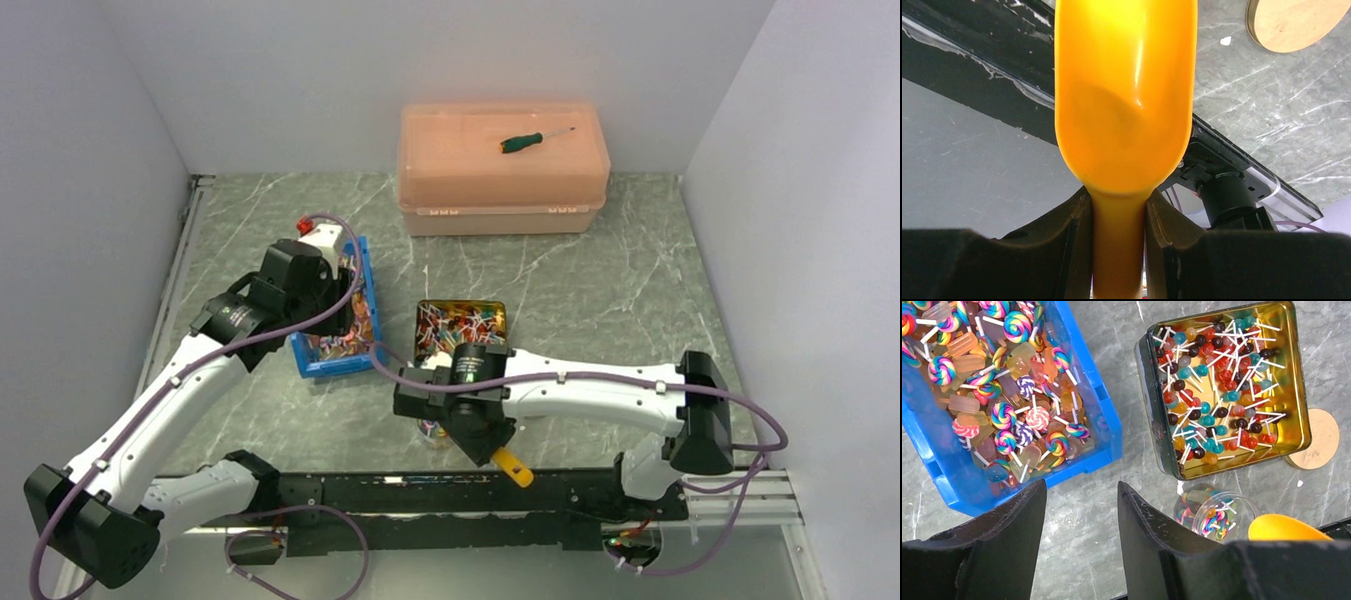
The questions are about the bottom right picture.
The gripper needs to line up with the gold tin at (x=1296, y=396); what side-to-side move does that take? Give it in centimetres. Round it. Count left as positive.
-25
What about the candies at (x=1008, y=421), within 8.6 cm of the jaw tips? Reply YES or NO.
NO
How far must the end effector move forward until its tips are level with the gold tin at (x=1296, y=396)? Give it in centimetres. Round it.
18
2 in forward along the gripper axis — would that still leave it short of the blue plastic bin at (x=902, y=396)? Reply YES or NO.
YES
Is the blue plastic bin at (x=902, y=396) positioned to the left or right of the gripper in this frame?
left
